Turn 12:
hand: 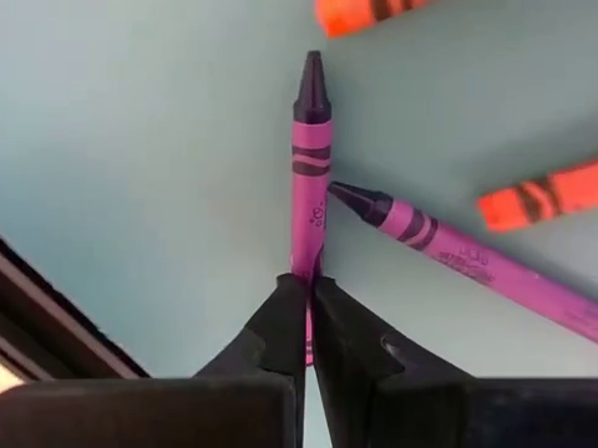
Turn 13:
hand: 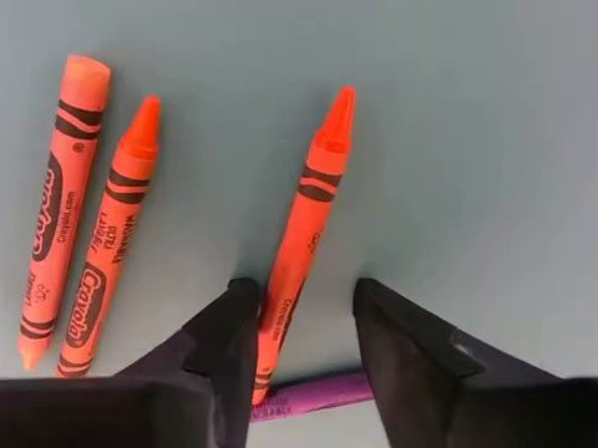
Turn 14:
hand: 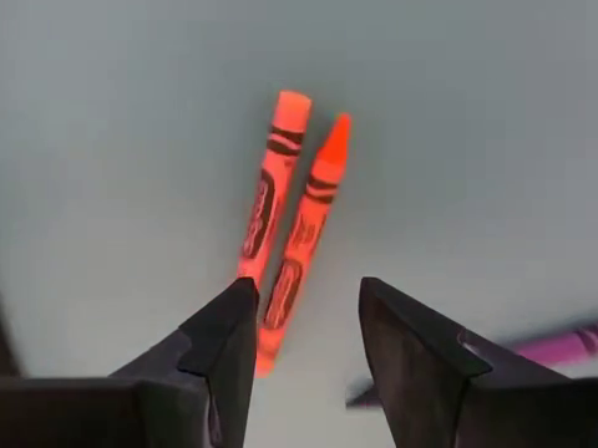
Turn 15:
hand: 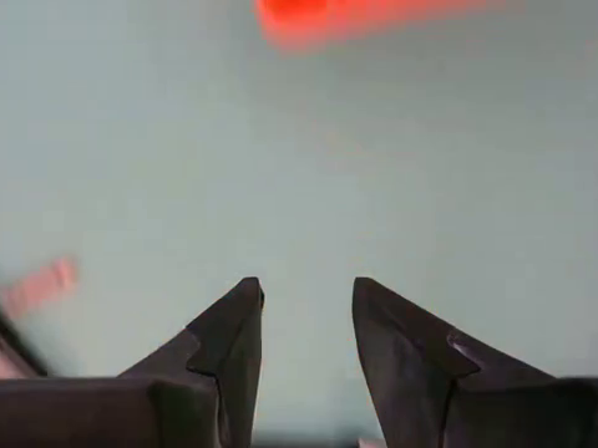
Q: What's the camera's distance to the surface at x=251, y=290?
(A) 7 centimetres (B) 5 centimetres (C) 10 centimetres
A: C
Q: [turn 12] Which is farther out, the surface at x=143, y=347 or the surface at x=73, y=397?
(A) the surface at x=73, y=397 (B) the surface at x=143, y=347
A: B
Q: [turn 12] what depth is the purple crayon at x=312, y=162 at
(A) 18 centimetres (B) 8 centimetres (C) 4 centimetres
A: B
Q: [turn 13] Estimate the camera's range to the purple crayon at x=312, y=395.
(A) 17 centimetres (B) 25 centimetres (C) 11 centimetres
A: C
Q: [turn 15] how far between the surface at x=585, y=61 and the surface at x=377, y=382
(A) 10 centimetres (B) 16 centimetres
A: B
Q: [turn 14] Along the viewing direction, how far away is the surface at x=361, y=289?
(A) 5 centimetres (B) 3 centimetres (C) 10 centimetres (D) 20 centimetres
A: C
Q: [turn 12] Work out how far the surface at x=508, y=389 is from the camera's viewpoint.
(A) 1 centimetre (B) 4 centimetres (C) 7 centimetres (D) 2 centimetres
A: B
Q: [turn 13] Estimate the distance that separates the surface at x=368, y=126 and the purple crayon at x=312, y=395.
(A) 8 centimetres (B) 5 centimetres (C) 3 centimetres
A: A
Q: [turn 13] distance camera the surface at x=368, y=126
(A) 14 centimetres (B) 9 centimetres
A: B
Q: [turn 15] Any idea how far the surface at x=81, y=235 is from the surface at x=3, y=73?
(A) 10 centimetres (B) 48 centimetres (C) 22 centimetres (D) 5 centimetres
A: A
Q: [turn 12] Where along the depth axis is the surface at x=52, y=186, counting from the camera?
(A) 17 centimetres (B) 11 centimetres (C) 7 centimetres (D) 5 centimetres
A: B
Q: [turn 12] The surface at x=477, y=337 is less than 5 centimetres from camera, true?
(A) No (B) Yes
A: A
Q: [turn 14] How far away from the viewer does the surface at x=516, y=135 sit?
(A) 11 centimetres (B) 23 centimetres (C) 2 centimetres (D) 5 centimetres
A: A
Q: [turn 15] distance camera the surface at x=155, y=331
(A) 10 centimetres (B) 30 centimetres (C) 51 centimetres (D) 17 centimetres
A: B
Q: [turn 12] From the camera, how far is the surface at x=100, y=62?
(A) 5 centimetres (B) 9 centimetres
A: B
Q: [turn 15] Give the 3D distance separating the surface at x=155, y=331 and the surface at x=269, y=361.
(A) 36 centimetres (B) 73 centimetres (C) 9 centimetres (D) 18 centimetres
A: C
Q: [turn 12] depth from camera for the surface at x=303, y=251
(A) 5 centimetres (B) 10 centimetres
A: B
